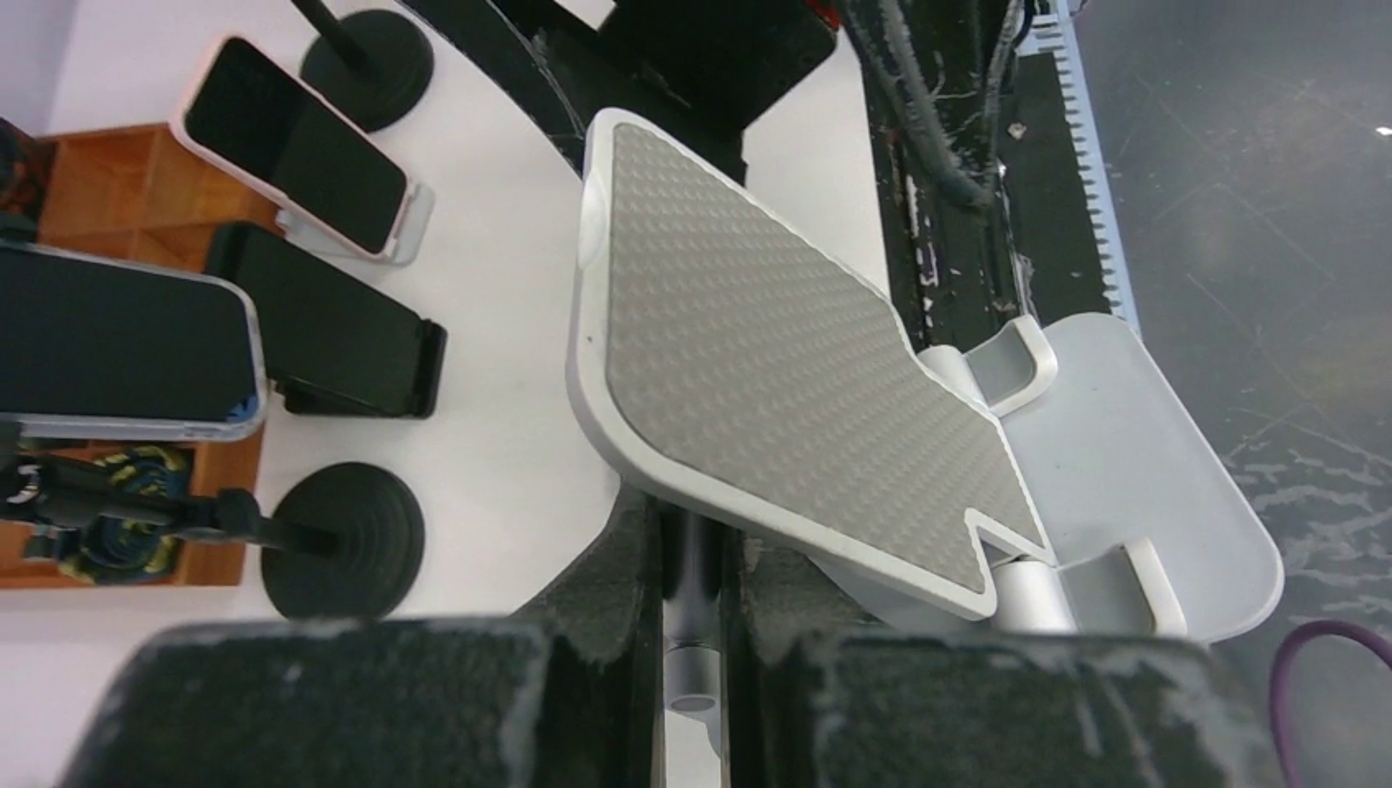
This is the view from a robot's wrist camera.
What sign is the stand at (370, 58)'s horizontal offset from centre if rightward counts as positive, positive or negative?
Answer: negative
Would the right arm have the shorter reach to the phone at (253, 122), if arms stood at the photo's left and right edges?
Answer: no
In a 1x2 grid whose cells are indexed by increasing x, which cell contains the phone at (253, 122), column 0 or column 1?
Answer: column 0
